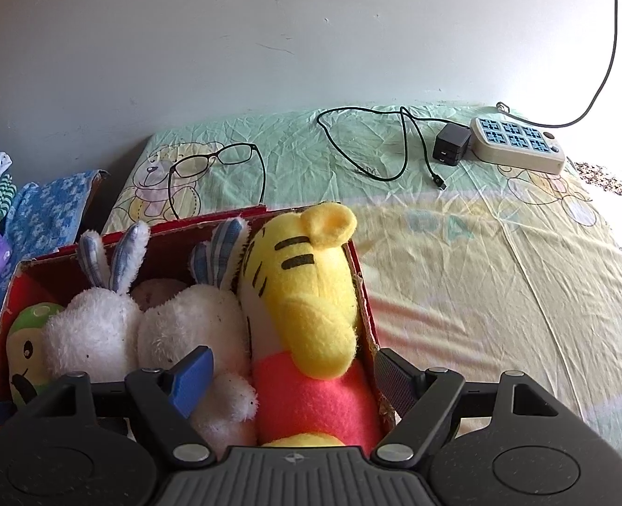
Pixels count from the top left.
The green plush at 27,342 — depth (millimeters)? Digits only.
184
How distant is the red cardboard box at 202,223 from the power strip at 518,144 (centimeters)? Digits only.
48
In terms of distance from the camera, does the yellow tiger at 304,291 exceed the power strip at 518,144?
no
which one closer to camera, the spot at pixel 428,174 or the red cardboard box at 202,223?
red cardboard box at 202,223
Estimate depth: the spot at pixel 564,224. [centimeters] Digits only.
39
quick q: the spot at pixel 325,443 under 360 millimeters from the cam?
yes
